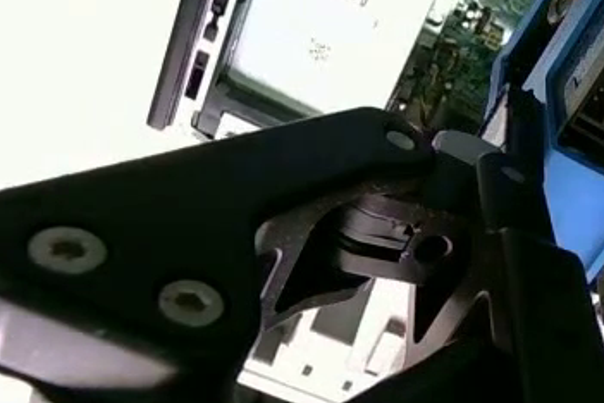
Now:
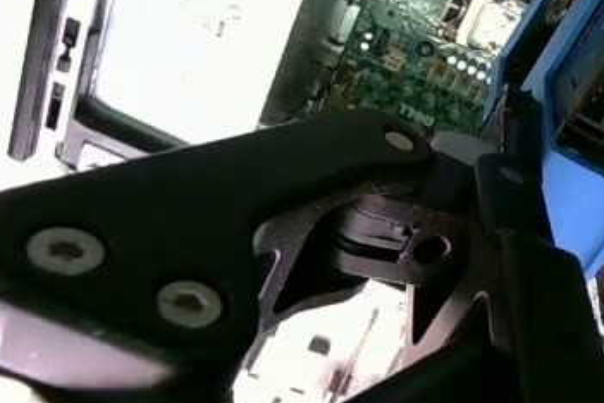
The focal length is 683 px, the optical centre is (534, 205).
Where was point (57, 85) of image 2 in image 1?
[201, 53]
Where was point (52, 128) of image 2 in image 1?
[192, 97]
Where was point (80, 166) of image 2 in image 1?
[216, 134]
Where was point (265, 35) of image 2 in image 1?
[408, 4]
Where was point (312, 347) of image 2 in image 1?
[388, 328]
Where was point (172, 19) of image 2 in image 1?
out of view
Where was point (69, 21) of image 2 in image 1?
out of view
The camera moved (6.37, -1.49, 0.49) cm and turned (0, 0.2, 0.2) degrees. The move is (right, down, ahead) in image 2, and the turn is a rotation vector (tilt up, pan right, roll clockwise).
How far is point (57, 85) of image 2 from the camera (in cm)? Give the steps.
Same point in image 1: (201, 53)
Lens distortion: too large to triangulate
Estimated depth ≈ 31.4 cm
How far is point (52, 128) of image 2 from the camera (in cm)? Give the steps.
Same point in image 1: (192, 97)
Lens distortion: too large to triangulate
Estimated depth ≈ 32.5 cm
